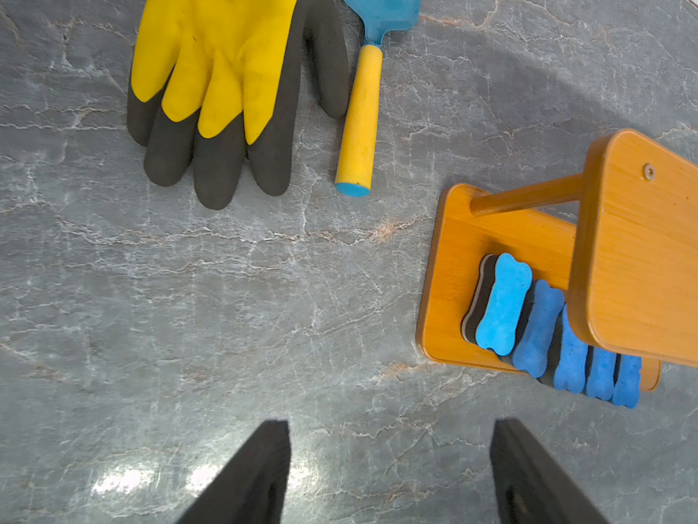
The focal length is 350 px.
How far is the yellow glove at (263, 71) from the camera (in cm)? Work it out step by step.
Physical size: about 12.8 cm
Endpoints: (131, 71), (351, 71)
Apparent size = 351 - 131 = 220 px
Distance = focal length * physical size / apparent size = 350 * 12.8 / 220 = 20.4 cm
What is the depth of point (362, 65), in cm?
24.9
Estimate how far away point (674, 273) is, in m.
0.171
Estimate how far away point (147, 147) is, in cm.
20.0
